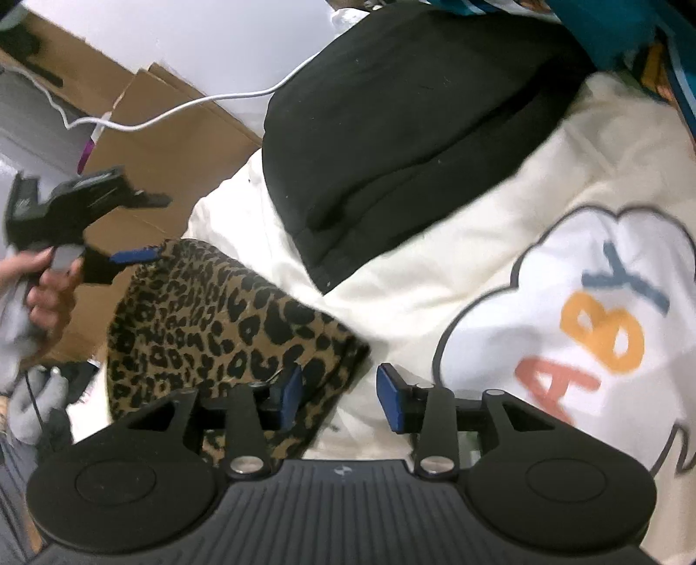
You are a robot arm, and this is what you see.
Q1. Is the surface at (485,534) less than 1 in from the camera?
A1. no

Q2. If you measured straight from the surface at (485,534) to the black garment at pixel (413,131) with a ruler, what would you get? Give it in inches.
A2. 7.7 in

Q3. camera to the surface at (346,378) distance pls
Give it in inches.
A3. 7.0 in

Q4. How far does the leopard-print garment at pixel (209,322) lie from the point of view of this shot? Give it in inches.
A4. 10.4 in

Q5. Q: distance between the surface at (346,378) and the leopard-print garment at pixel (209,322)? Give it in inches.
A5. 5.9 in

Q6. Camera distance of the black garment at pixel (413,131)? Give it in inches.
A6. 6.9 in

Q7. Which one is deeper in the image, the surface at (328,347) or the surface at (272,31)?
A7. the surface at (272,31)

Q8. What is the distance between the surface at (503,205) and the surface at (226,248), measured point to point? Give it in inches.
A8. 10.8 in

